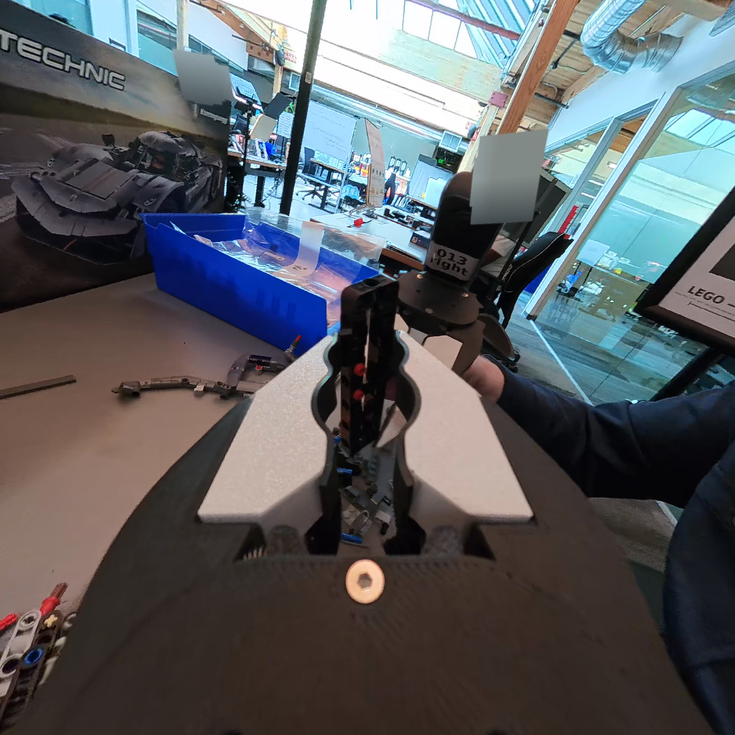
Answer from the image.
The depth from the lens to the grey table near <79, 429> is 24.8cm.
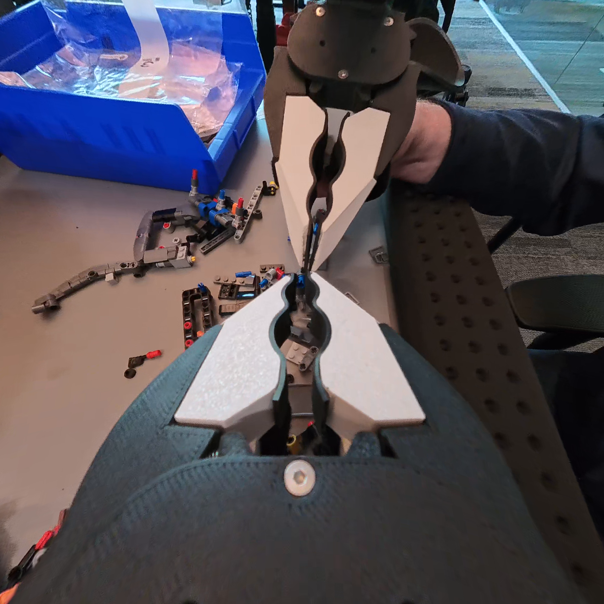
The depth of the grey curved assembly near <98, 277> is 24.9cm.
